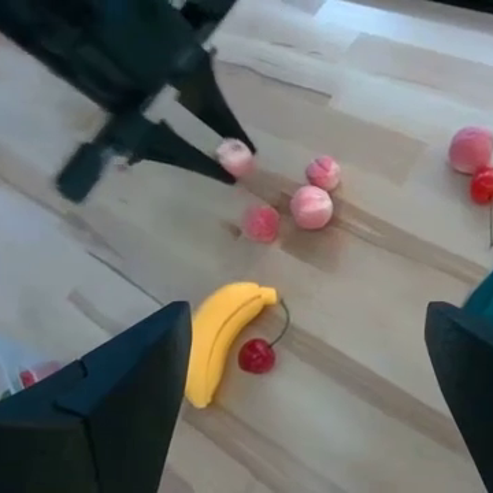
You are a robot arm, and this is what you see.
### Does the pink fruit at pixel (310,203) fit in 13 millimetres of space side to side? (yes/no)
no

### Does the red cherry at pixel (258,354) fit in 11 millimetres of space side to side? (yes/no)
no

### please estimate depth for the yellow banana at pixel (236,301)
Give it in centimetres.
~31.6 centimetres

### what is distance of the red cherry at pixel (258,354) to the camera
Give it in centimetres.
~30.6 centimetres

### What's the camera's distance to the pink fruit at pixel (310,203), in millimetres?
~331 millimetres

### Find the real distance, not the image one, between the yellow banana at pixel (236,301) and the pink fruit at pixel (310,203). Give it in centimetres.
~9.0 centimetres

